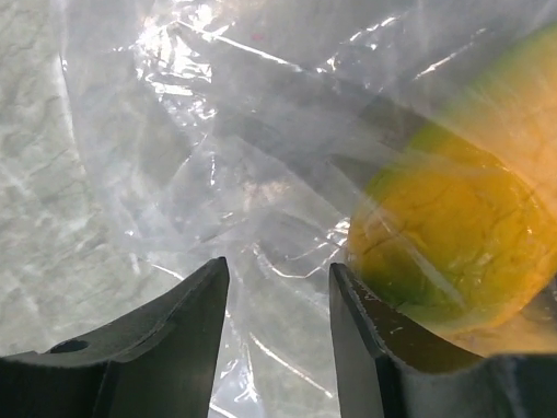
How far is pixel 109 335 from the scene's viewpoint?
82mm

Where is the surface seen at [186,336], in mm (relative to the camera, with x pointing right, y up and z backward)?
(-21, -29, -96)

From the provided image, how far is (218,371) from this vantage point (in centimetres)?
23.7

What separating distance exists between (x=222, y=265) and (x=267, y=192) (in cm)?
5.2

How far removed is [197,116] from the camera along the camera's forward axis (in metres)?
0.172

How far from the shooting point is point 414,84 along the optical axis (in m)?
0.158

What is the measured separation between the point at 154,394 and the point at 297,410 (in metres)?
0.193

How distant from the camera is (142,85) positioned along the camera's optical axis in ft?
0.554

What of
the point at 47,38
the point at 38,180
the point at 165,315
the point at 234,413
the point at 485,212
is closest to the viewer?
the point at 165,315

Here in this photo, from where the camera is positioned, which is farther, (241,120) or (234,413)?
(234,413)

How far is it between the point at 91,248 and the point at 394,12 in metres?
0.167

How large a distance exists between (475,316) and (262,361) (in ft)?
0.424

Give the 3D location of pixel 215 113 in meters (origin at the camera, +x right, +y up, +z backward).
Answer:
(-0.025, 0.038, -0.171)

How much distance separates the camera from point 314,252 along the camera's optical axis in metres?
0.195

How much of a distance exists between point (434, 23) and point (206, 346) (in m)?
0.130

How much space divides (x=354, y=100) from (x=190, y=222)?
0.292 ft

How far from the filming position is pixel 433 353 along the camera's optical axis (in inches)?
2.84

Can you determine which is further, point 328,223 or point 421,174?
point 328,223

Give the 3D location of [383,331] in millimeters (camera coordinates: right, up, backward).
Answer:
(21, -25, -85)

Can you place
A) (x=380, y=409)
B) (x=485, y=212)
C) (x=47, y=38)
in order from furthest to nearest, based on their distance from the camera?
(x=47, y=38)
(x=485, y=212)
(x=380, y=409)

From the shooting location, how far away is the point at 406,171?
0.146 metres

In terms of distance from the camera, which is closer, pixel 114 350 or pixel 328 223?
pixel 114 350

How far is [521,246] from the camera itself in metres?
0.129
